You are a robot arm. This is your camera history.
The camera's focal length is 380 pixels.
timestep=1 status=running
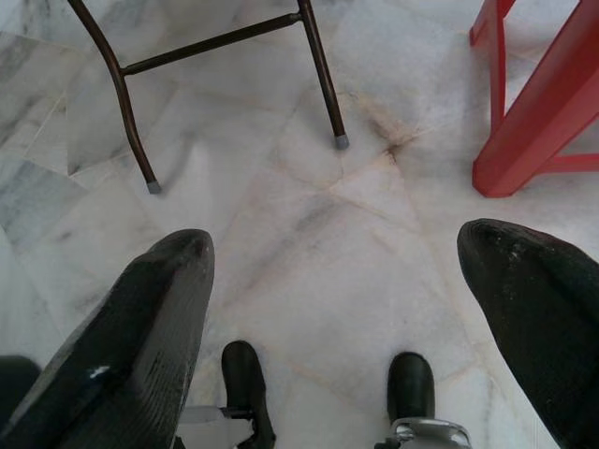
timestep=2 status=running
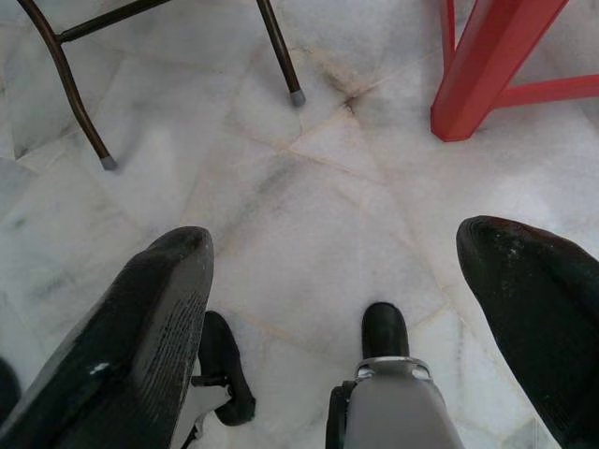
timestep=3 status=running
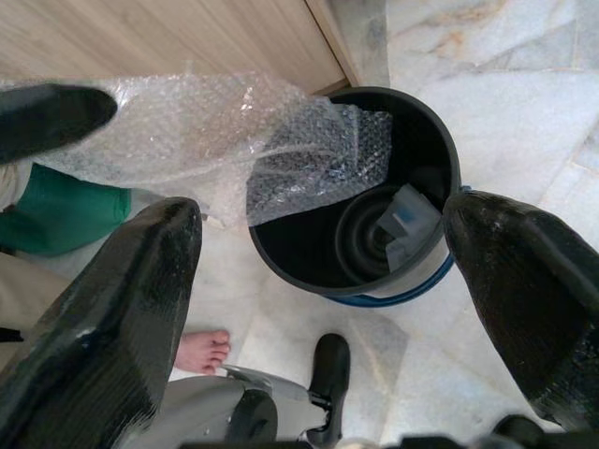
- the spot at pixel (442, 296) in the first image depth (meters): 0.623
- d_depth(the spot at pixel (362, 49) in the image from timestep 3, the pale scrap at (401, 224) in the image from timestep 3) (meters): 0.186
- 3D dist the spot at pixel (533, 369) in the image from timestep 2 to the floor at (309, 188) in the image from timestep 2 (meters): 0.609
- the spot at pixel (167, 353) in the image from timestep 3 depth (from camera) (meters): 0.077
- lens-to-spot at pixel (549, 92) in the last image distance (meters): 0.681
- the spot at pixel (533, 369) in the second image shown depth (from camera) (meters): 0.075
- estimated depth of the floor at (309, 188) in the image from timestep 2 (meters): 0.676
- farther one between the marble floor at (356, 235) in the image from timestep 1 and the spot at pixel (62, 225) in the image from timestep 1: spot at pixel (62, 225) in the image from timestep 1
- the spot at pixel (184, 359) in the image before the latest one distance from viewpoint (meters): 0.076
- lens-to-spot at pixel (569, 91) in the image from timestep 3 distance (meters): 0.668
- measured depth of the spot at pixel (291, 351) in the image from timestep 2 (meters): 0.636
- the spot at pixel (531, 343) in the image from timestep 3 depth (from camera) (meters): 0.070
